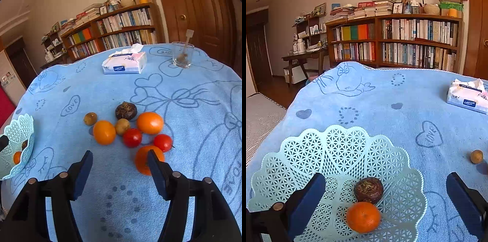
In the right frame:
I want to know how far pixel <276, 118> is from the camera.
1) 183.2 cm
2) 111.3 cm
2) 111.3 cm

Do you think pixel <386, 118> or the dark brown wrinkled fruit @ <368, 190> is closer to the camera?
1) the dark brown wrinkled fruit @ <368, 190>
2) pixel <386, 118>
1) the dark brown wrinkled fruit @ <368, 190>

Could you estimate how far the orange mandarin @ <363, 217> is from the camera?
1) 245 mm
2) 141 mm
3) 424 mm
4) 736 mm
2) 141 mm

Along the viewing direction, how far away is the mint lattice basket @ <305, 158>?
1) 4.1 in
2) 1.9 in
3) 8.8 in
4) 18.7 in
3) 8.8 in

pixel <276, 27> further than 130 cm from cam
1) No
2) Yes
2) Yes

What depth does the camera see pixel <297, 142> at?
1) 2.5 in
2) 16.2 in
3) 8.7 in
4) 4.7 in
3) 8.7 in

